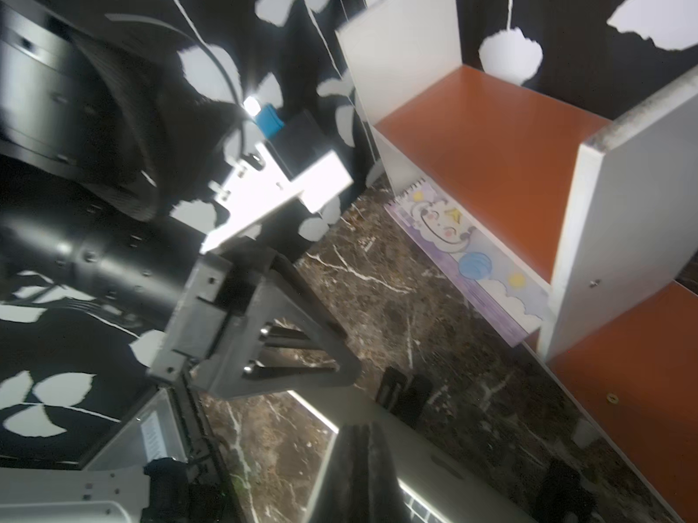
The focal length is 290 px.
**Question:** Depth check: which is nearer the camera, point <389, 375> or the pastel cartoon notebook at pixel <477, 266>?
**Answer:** The pastel cartoon notebook at pixel <477, 266>, by the look of it.

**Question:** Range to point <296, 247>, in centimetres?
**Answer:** Depth: 70.8 centimetres.

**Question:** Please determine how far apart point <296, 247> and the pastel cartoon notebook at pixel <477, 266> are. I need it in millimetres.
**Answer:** Around 448 millimetres, point to point.

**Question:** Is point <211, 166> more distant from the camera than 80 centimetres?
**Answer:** nope

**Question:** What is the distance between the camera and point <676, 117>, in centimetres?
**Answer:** Depth: 11.8 centimetres.

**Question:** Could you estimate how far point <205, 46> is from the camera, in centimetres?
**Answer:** Depth: 46.8 centimetres.

